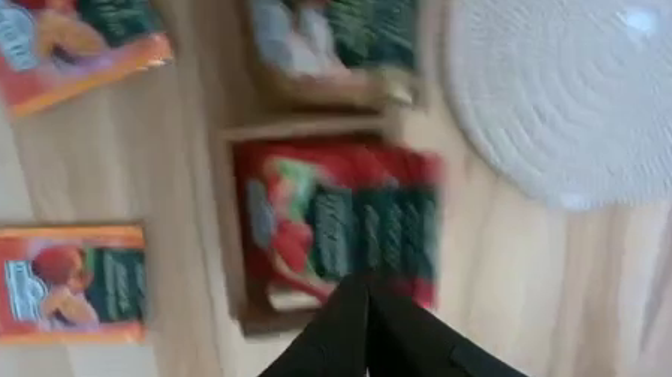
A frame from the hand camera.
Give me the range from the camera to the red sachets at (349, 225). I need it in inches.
7.3 in.

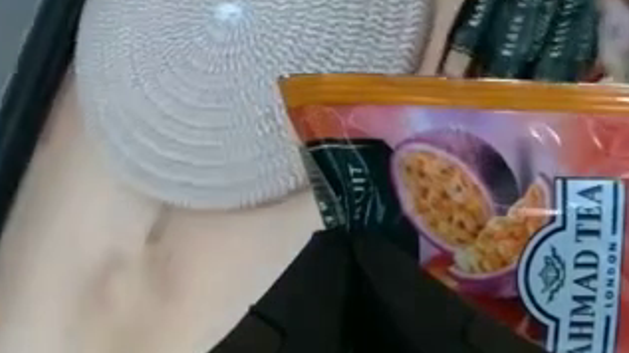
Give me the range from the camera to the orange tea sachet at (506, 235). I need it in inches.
4.3 in.

